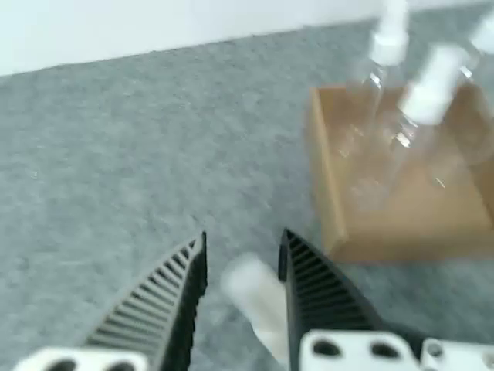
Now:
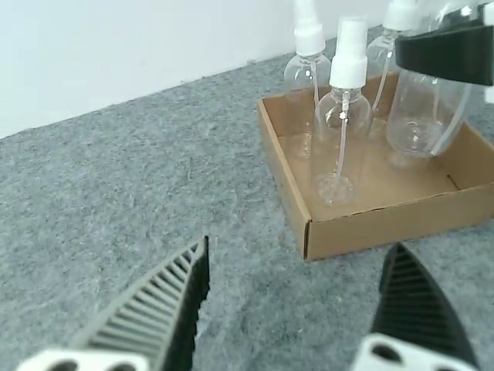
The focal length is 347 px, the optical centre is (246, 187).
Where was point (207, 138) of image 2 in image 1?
[250, 112]
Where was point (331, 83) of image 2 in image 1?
[403, 110]
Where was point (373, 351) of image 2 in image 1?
on the gripper
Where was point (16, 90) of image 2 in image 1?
[58, 23]
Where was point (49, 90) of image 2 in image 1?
[92, 27]
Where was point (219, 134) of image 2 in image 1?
[262, 109]
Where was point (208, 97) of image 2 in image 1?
[256, 62]
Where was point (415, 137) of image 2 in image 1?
moved
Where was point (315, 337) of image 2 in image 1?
hidden
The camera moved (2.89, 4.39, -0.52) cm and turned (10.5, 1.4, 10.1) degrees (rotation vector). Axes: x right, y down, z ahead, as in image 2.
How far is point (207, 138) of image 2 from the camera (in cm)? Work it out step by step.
Match in image 1: (250, 112)
Lens distortion: small
With the camera's turn undone = (250, 112) rotated by (-10.5, -1.4, -10.1) degrees = (234, 178)
Parallax in y = 178 - 138 = 40 px
Pixels from centre = 178 - 187 = -9 px
Depth = (focal length · move down - pixels from centre · move ahead) / parallax = (347 · 4.39 - (-9) · (-0.52)) / 40 = (1523.33 - 4.68) / 40 = 1518.65 / 40 = 38.0 cm
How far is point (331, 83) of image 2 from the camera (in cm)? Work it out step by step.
Match in image 1: (403, 110)
Lens distortion: small
With the camera's turn undone = (403, 110) rotated by (-10.5, -1.4, -10.1) degrees = (379, 151)
Parallax in y = 151 - 83 = 68 px
Pixels from centre = 151 - 187 = -36 px
Depth = (focal length · move down - pixels from centre · move ahead) / parallax = (347 · 4.39 - (-36) · (-0.52)) / 68 = (1523.33 - 18.72) / 68 = 1504.61 / 68 = 22.1 cm
